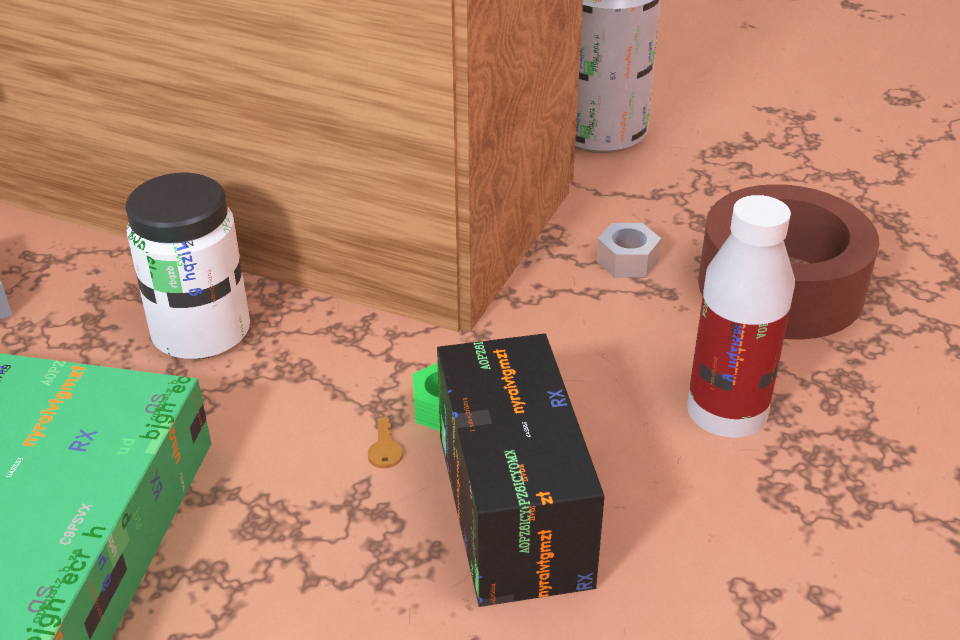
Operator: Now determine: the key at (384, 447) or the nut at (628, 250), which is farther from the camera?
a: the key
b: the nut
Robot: b: the nut
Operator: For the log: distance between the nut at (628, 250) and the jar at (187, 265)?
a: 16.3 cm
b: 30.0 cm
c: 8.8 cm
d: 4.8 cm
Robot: b: 30.0 cm
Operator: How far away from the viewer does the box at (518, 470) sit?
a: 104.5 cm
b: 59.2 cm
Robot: b: 59.2 cm
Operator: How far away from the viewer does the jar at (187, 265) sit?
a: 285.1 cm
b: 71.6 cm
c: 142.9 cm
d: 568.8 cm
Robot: b: 71.6 cm
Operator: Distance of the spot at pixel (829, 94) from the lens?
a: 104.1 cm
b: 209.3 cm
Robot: a: 104.1 cm
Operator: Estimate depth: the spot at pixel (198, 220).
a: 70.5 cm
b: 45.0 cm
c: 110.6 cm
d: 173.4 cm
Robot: a: 70.5 cm
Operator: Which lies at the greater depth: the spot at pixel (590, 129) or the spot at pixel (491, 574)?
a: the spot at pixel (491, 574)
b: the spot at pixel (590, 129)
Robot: b: the spot at pixel (590, 129)
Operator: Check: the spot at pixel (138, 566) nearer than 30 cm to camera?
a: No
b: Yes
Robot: a: No
